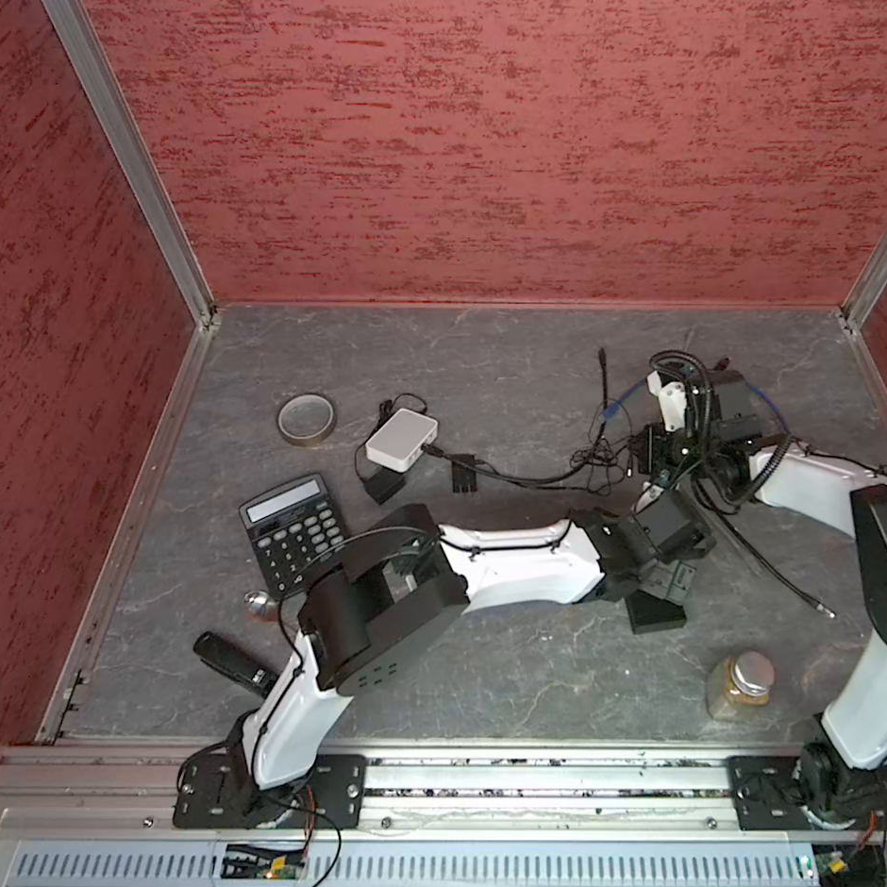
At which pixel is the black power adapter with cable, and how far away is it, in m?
(380, 484), 0.986 m
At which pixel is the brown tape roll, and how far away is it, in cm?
(303, 419), 108.1 cm
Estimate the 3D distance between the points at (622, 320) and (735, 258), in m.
0.22
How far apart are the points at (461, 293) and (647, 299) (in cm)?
34.5
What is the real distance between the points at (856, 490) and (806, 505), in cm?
11.3
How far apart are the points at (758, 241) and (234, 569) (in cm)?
96.9
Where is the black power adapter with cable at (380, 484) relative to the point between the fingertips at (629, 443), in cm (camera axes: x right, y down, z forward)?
-36.0, 5.8, -0.4
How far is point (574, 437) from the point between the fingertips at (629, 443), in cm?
11.2
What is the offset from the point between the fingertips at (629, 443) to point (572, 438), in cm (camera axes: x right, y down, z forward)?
-7.4, 0.0, 8.9
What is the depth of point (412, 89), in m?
0.95
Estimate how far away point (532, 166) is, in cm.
104.2
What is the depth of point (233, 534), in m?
0.95
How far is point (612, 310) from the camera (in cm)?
125.3
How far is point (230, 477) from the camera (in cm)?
101.7
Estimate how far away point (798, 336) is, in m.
1.21
